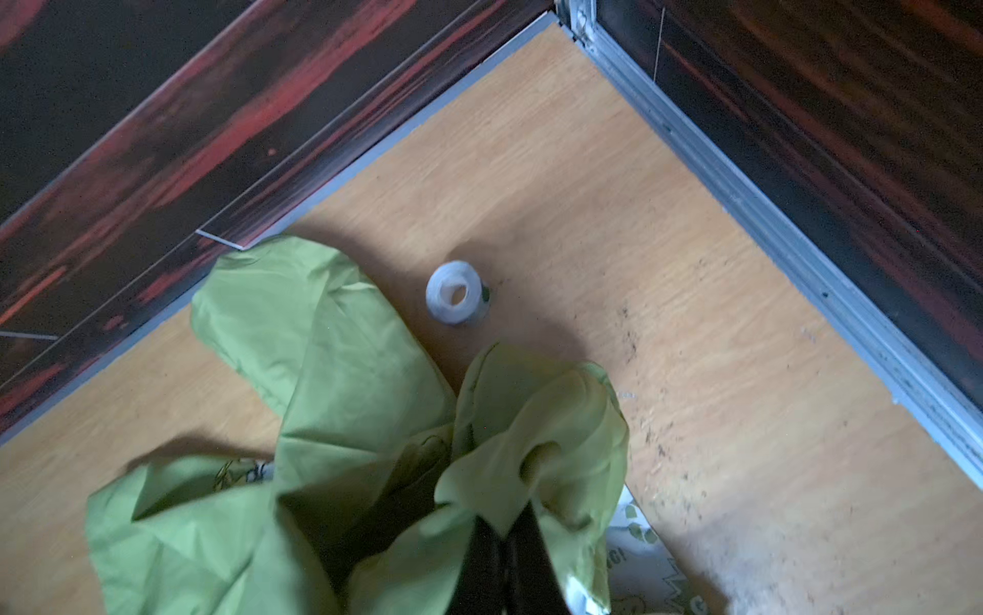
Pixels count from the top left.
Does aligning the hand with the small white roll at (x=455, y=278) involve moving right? No.
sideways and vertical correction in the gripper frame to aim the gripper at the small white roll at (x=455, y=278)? The gripper should go 37 mm left and 32 mm down.
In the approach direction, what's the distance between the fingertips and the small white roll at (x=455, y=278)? Roughly 225 mm ahead of the tips.
